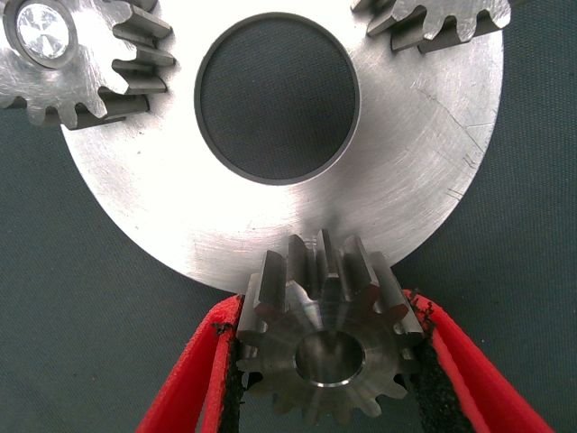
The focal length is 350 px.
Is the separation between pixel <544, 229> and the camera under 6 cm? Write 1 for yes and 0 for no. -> 0
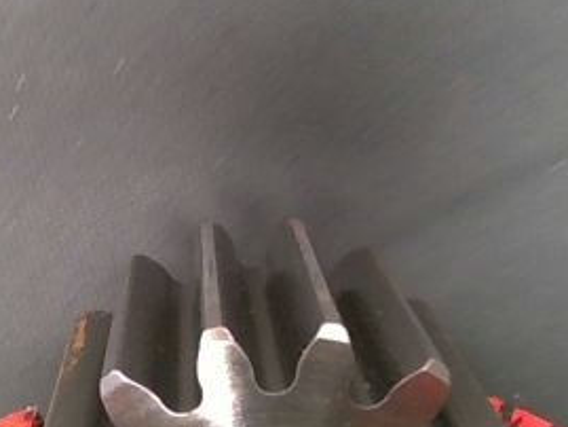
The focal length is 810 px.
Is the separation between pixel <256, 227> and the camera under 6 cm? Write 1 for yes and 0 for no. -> 0
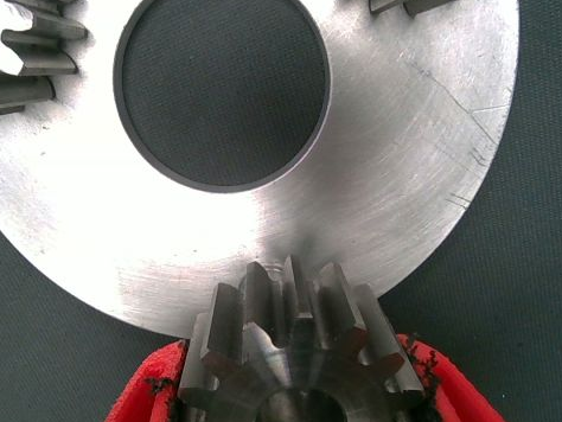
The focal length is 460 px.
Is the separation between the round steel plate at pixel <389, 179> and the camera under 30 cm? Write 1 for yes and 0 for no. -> 1
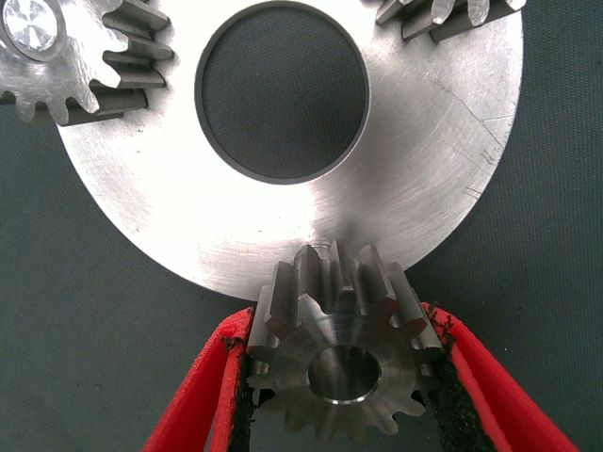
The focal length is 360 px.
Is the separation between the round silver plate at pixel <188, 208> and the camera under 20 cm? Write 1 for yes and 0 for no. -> 1
